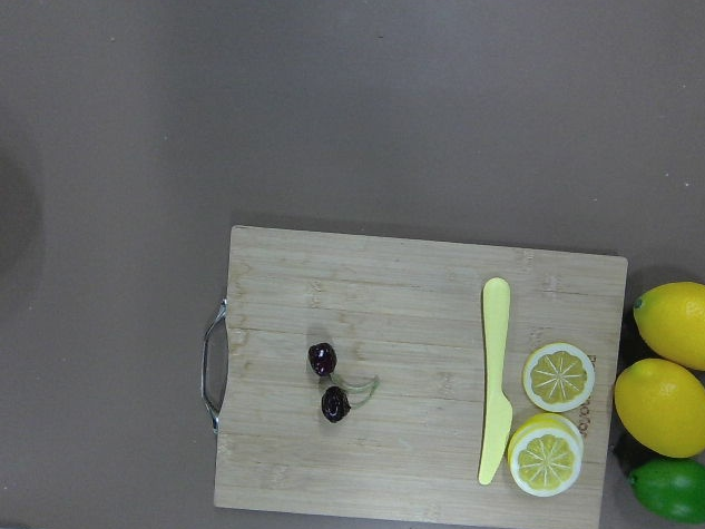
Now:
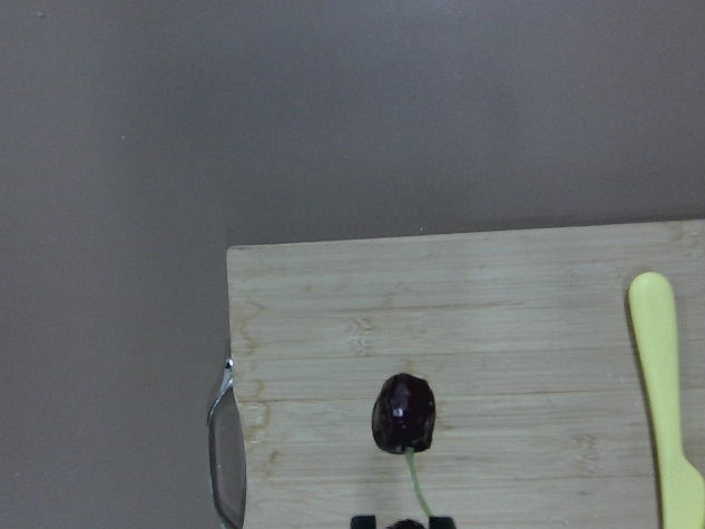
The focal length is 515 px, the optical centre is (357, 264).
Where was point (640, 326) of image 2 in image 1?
[487, 310]
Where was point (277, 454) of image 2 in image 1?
[249, 364]
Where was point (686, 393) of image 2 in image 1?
[509, 354]
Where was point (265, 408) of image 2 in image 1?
[245, 333]
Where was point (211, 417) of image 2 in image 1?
[207, 335]
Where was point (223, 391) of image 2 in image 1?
[218, 319]
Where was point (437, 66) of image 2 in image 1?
[387, 122]
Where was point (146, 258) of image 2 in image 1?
[174, 224]
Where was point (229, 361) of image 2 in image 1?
[225, 300]
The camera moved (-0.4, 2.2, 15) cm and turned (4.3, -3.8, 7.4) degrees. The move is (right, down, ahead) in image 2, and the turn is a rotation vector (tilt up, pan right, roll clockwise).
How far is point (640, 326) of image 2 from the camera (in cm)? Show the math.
Match in image 1: (487, 310)
Lens distortion: small
Corrected for the turn = (487, 310) rotated by (-4.3, 3.8, -7.4) degrees = (533, 331)
Disparity in x = 533 − 640 = -107 px
Pixels from centre = 533 − 357 = 176 px
Depth = (focal length × move right − pixels from centre × move ahead) ÷ disparity = (515 × (-0.4) − 176 × 15) ÷ (-107) = (-206 − 2640) ÷ (-107) = -2846 ÷ (-107) = 26.6 cm
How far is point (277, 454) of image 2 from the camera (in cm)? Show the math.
Match in image 1: (249, 364)
Lens distortion: small
Corrected for the turn = (249, 364) rotated by (-4.3, 3.8, -7.4) degrees = (299, 414)
Disparity in y = 414 − 454 = -40 px
Pixels from centre = 414 − 264 = 150 px
Depth = (focal length × move down − pixels from centre × move ahead) ÷ disparity = (515 × 2.2 − 150 × 15) ÷ (-40) = (1133 − 2250) ÷ (-40) = -1117 ÷ (-40) = 27.9 cm
